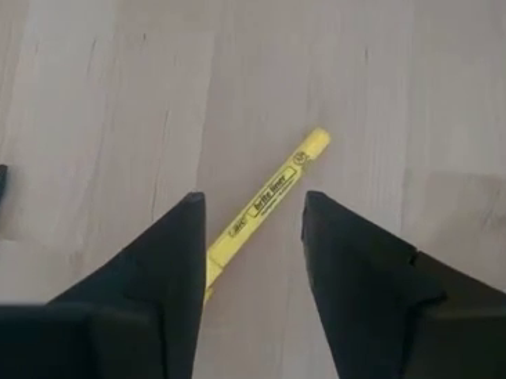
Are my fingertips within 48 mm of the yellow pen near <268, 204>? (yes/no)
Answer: no
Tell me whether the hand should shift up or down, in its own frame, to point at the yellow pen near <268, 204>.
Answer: down
